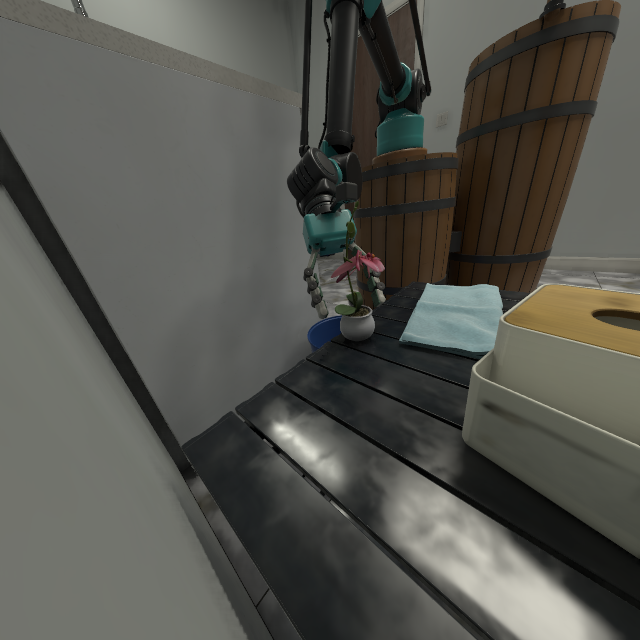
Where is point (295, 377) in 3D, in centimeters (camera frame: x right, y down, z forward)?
(-3.1, 7.4, 29.0)

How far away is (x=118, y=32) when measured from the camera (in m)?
0.357

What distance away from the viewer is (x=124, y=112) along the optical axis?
0.380 m

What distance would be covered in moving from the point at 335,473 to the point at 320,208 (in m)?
0.362

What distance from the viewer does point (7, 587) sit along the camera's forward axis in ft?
0.069

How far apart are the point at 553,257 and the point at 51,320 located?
2.604 m

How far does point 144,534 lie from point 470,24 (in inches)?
112.45

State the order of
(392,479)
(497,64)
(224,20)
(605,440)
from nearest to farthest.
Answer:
(605,440)
(392,479)
(497,64)
(224,20)

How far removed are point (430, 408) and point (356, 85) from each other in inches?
121.61

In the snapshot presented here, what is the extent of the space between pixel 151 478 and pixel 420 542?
16.4 centimetres

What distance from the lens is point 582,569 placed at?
122mm

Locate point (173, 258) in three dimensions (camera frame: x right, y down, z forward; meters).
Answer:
(-0.308, -0.129, 0.475)

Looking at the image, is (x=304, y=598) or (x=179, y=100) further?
(x=179, y=100)

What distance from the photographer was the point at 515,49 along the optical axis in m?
0.654

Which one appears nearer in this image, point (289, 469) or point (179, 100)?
point (289, 469)

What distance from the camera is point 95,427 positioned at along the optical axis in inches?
3.13

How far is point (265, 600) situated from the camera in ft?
1.331

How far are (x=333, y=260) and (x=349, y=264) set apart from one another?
9.548ft

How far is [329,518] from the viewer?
0.501 ft

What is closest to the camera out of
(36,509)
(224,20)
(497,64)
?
(36,509)

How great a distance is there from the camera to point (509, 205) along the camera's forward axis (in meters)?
0.787

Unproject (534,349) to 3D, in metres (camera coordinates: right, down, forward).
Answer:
(0.145, 0.020, 0.153)

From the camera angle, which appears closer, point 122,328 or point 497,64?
point 122,328
